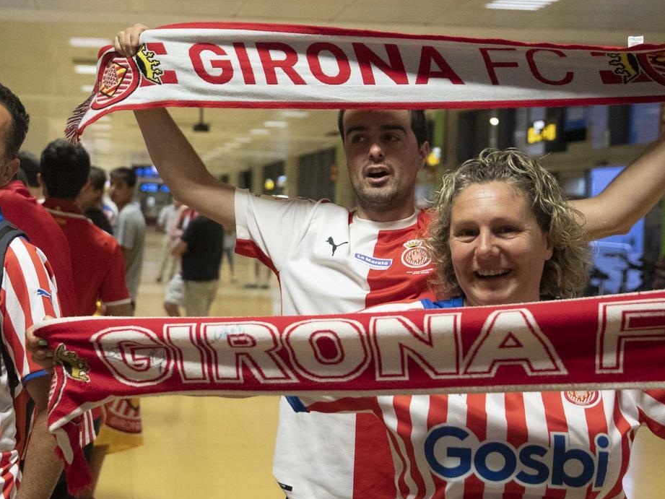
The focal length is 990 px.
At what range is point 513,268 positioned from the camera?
1.60m

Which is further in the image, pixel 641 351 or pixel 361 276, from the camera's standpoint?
pixel 361 276

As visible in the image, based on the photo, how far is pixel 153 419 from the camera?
22.6 ft

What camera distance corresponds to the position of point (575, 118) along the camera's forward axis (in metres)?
13.1

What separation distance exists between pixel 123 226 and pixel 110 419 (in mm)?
3210

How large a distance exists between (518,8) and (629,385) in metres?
8.77

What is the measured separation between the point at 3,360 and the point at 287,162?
110ft

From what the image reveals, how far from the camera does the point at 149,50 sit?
2118 millimetres

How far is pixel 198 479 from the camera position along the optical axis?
212 inches

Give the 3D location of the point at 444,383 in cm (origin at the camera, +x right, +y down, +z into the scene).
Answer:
(15, 18, 139)

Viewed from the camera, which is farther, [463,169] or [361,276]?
[361,276]

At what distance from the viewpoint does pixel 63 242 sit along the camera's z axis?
2170 mm

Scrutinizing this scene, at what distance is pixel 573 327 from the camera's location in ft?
4.47

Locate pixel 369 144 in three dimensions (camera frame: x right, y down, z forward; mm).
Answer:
(75, -227, 2171)

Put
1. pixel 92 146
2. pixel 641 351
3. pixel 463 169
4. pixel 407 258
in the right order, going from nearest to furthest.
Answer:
pixel 641 351
pixel 463 169
pixel 407 258
pixel 92 146

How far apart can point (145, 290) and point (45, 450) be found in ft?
49.7

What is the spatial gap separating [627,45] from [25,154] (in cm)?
282

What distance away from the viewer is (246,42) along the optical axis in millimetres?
2180

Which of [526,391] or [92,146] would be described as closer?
[526,391]

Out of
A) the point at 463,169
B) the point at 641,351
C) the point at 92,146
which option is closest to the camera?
the point at 641,351

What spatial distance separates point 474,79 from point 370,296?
0.51m

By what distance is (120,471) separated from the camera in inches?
217

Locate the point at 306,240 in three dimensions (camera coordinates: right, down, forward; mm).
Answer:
(-59, -21, 2170)
